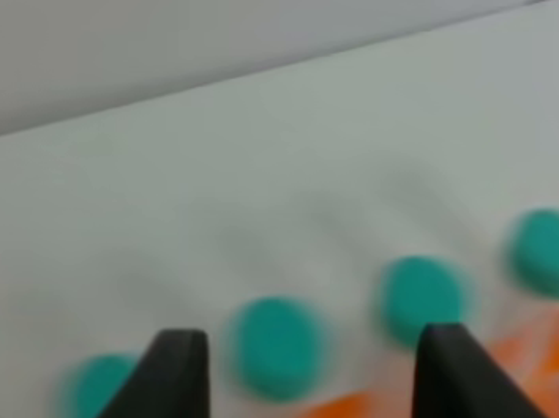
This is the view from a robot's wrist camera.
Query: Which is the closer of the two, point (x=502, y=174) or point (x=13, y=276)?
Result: Point (x=13, y=276)
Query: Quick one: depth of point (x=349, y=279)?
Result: About 14.5 inches
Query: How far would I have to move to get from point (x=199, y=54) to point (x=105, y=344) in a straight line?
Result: About 5.9 inches
